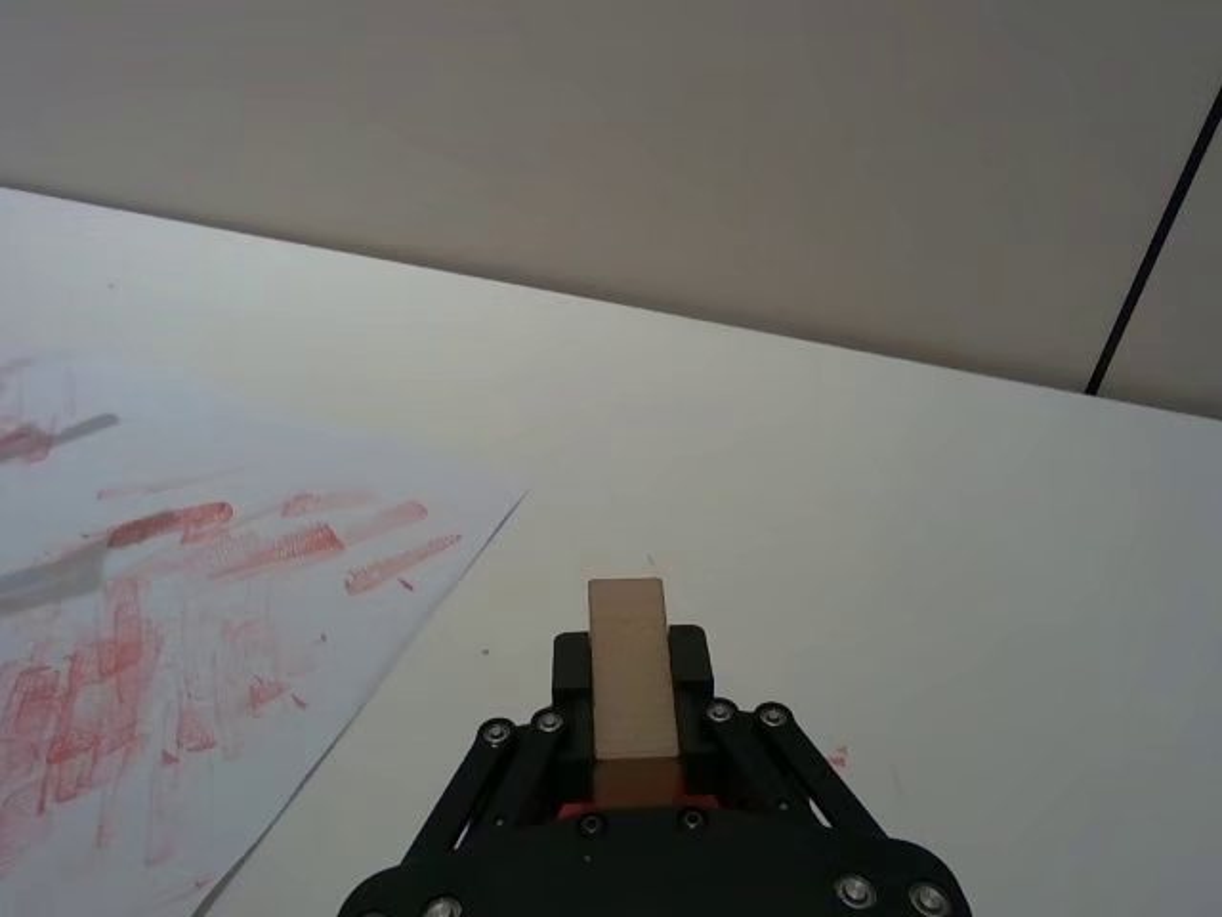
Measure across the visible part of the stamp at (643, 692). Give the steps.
Real span ~ 1.7 cm
Endpoints: (590, 694), (674, 692)
Span in the image = sqrt((674 - 590)**2 + (694 - 692)**2) = 84 px
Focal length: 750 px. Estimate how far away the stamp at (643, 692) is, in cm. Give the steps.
Depth = focal length * real span / span in the image = 750 * 1.7 / 84 = 15.2 cm
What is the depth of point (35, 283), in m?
0.43
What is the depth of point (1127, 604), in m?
0.25
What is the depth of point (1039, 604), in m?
0.25
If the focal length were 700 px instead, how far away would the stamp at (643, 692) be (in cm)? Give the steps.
Depth = focal length * real span / span in the image = 700 * 1.7 / 84 = 14.2 cm
